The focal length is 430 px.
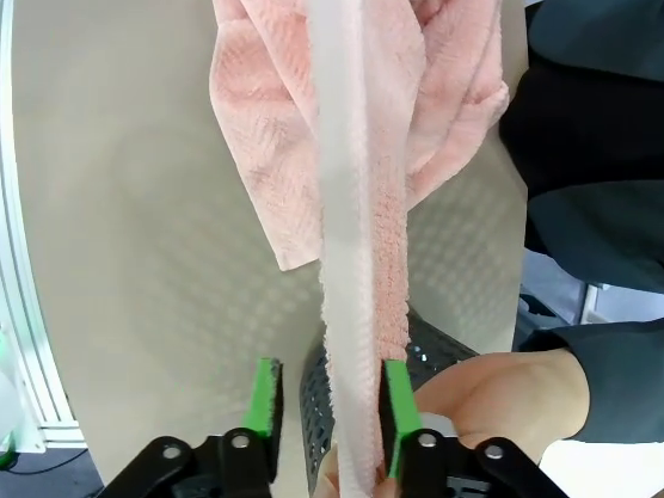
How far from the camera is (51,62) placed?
34.9 cm

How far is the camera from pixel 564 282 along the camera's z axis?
173.4 centimetres

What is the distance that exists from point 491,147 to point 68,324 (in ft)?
1.75

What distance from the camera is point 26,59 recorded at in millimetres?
339

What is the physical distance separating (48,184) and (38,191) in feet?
0.05

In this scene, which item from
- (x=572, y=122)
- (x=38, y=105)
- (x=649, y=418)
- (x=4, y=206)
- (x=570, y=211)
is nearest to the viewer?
(x=649, y=418)

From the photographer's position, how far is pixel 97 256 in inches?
16.17

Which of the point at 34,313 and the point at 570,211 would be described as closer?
the point at 570,211

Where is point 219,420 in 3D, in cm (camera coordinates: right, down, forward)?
(-13.8, 21.1, 49.1)

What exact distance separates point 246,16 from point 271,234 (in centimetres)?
23.0

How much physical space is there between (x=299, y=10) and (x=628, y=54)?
32.3 cm

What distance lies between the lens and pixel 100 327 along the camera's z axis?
429 millimetres

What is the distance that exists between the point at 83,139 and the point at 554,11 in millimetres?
565

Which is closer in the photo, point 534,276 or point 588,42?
point 588,42

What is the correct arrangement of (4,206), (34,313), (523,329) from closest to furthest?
(4,206)
(34,313)
(523,329)

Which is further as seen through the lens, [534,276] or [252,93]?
[534,276]

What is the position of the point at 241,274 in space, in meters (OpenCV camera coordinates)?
(-0.096, 0.026, 0.454)

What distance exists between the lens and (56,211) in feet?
1.27

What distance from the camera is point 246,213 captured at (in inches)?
17.31

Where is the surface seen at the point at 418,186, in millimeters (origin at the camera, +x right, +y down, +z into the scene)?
(96, -69, 471)

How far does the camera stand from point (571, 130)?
1.325 feet

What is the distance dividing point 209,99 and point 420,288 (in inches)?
12.61

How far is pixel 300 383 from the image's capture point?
497mm
